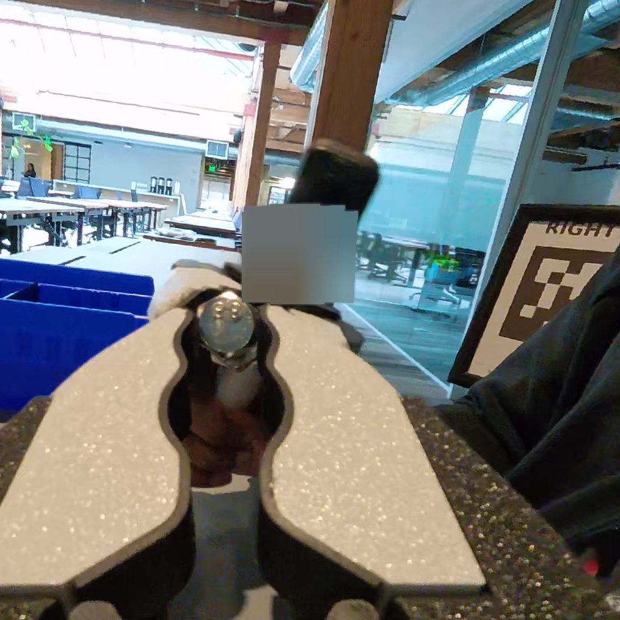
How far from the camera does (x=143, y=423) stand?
0.273 feet

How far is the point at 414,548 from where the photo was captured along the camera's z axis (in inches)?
2.71

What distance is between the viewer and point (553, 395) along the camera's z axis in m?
0.415

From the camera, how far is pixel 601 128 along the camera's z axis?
4981 millimetres

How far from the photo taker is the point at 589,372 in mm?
396

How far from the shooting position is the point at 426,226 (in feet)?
16.108

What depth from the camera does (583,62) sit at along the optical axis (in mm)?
4387

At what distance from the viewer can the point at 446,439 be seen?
0.298 feet

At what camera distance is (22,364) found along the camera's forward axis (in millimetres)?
377
